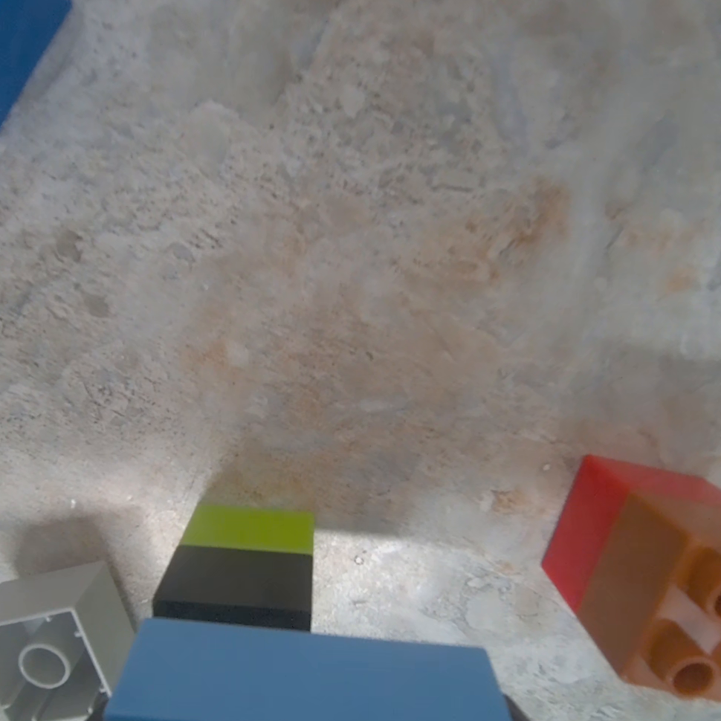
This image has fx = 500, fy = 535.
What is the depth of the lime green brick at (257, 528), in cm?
12.8
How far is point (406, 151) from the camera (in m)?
0.110
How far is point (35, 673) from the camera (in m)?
0.135
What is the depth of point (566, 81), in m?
0.105
